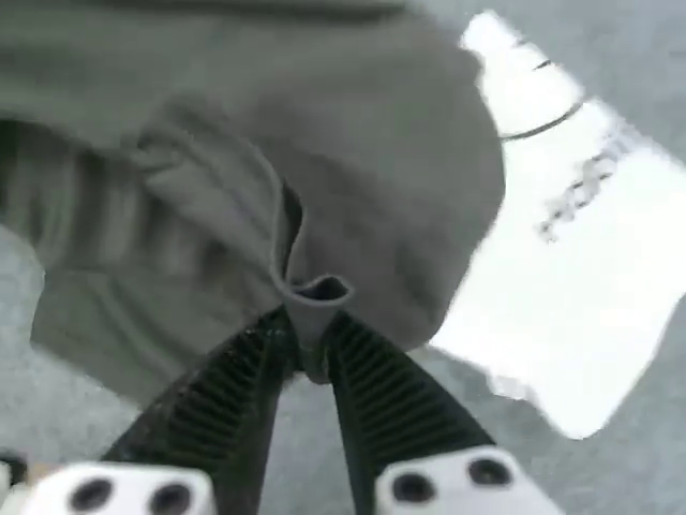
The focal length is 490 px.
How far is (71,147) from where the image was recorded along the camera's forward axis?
20.0cm

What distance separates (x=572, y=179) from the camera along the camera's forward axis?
23.0 cm

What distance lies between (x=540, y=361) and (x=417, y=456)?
170mm

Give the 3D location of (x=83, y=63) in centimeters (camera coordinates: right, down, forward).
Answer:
(-10.0, -7.4, 19.3)

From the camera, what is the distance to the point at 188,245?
21.1cm

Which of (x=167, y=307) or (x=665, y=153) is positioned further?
(x=665, y=153)

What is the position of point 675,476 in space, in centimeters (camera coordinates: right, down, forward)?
(22.1, 14.6, 31.4)

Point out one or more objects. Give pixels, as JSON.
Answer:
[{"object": "shirt", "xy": [269, 141]}]

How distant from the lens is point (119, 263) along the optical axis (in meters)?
0.21

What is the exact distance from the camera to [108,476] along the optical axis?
7.3cm

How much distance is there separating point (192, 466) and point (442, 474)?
0.04m

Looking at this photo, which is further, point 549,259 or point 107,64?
point 549,259

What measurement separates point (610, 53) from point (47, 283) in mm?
282

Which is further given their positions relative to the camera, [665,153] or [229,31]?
[665,153]

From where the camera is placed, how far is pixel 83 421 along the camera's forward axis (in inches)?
9.53

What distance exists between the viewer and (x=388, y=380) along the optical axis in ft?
0.34

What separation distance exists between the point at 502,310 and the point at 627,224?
7.6 cm

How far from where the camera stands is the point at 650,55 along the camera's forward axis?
0.783ft
